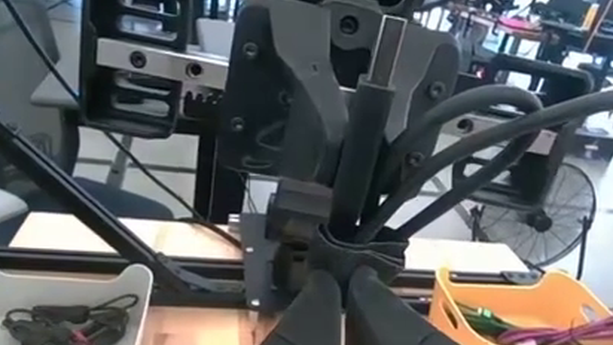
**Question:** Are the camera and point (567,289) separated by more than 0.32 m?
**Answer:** yes

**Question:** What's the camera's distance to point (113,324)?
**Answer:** 47.1 cm, roughly.

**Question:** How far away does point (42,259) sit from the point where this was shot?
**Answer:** It's roughly 54.5 cm from the lens.

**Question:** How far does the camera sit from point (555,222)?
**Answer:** About 222.1 cm from the camera.

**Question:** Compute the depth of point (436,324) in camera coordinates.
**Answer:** Estimated at 56.2 cm.

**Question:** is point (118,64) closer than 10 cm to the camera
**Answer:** no

